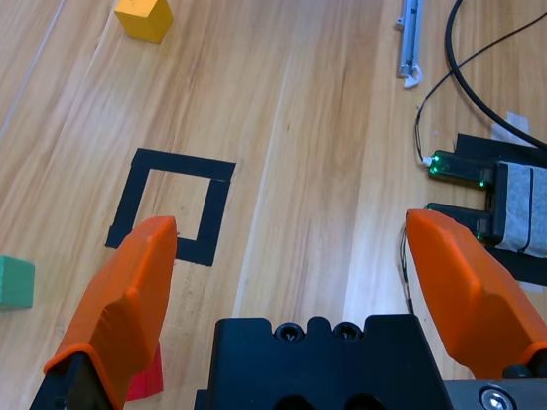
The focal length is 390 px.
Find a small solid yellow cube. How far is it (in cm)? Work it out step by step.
Location: (144, 13)
Edge pixels: (117, 6), (172, 19)
Size in pixels = √((172 - 117)² + (19 - 6)²) = 57 px
Physical size ≈ 5.8 cm
Depth = focal length × physical size / size in pixels = 390 × 5.8 / 57 = 39.7 cm
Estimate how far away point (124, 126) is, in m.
0.401
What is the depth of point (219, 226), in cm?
35.7
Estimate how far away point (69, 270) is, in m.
0.354
